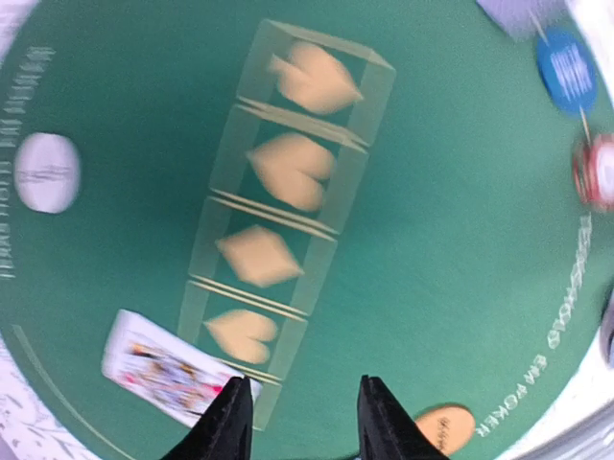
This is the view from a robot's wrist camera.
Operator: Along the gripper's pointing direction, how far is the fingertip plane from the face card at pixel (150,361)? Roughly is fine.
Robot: 6 centimeters.
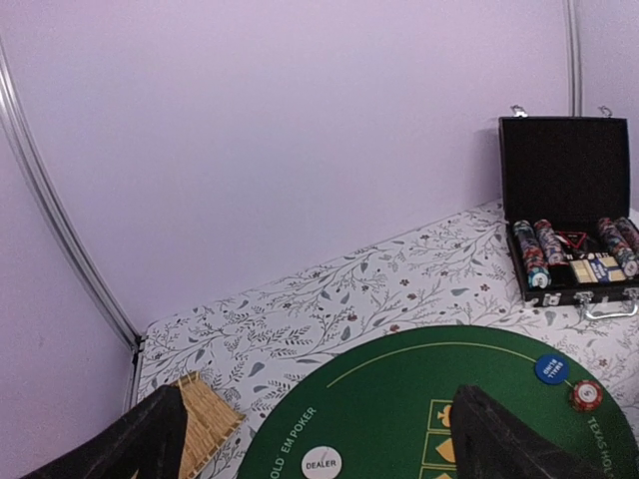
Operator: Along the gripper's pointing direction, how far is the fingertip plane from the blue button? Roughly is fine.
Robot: 18 centimeters.
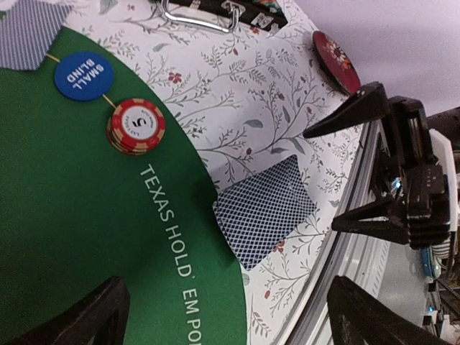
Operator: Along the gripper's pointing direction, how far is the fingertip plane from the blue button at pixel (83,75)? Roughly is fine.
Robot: 11 centimeters.
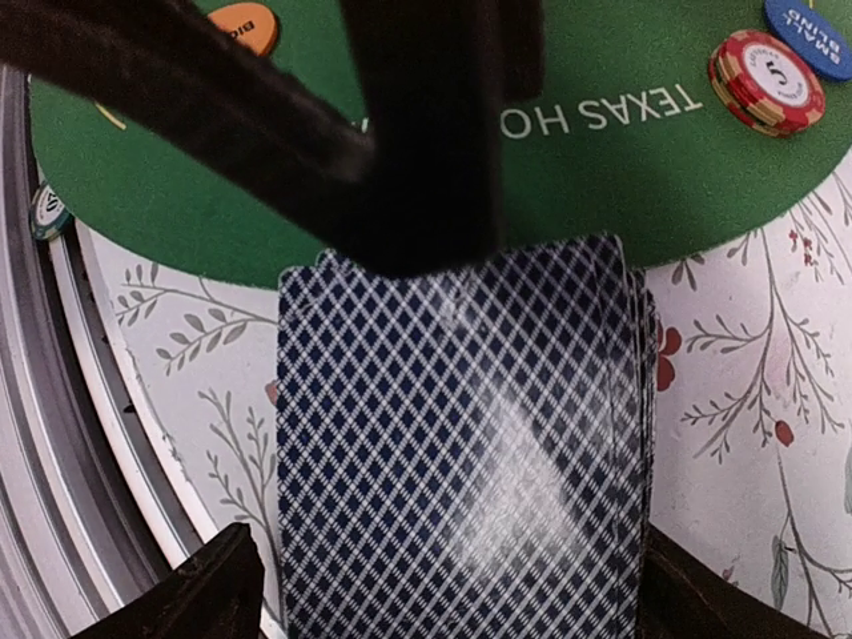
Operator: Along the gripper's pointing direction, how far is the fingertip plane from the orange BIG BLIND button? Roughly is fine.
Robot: 11 centimeters.
